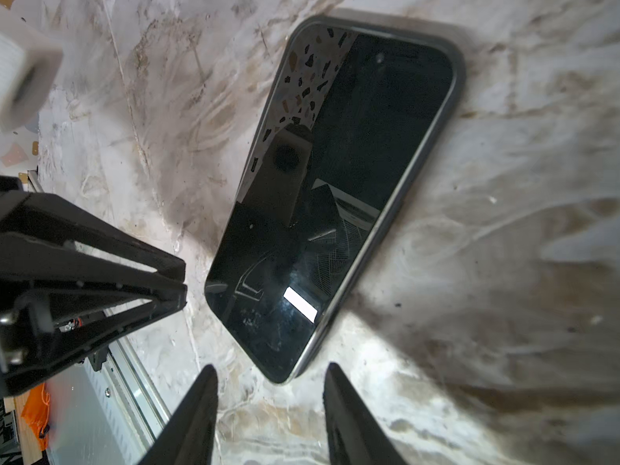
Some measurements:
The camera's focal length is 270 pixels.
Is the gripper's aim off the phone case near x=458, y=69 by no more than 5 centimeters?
no
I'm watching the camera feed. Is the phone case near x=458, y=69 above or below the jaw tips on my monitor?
above
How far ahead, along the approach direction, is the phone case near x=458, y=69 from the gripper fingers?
3.7 centimeters
